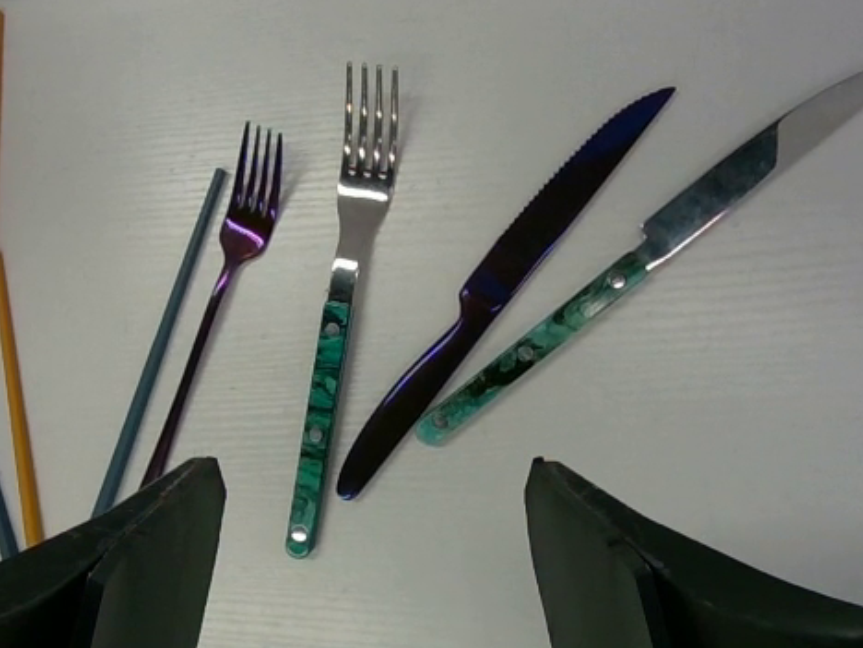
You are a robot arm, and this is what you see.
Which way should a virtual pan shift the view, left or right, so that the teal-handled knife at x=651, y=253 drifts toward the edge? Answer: left
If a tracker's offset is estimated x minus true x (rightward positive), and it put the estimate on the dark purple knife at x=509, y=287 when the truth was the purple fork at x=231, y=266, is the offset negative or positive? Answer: positive
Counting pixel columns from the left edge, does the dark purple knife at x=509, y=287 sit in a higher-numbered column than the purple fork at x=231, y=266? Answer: yes
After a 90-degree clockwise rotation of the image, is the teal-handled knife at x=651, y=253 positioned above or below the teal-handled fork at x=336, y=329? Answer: below
